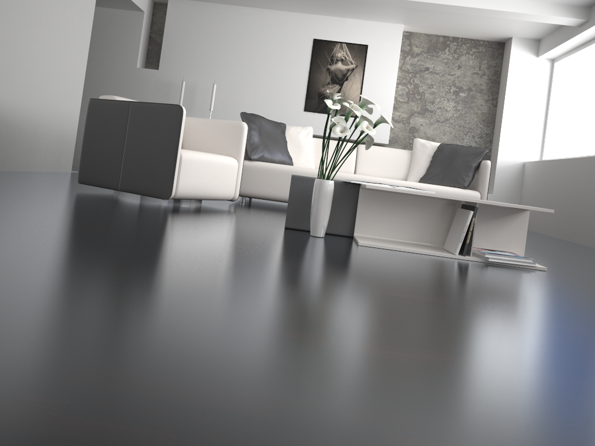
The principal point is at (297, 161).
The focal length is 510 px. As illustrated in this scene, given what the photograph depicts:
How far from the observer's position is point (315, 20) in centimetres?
698

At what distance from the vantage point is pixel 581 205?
512 centimetres

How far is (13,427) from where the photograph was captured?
58cm

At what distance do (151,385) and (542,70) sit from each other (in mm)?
7135

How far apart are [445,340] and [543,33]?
21.0ft

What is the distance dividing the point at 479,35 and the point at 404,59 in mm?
1039

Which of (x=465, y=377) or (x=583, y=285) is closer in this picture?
(x=465, y=377)

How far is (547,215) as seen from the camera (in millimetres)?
5869

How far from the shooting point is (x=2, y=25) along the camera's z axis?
4220 mm

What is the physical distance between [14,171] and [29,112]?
1.85 feet

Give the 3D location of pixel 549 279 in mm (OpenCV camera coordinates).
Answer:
(1148, 537, 2327)

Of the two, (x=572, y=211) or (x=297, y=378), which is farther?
(x=572, y=211)

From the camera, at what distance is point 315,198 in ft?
9.03

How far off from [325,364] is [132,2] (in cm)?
668

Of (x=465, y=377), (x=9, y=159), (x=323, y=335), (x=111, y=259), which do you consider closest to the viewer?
(x=465, y=377)

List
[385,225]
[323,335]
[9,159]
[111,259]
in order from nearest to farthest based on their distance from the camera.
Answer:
[323,335] → [111,259] → [385,225] → [9,159]

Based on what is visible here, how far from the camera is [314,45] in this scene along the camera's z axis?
696cm

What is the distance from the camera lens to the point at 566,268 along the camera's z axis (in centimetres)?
284

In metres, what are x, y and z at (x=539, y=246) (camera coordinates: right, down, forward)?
(1.94, 0.68, 4.11)

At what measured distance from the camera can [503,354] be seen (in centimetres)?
110

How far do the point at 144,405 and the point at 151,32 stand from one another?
7.32 metres

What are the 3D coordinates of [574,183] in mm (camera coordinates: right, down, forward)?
(2879, 224, 5308)

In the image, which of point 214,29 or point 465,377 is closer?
point 465,377
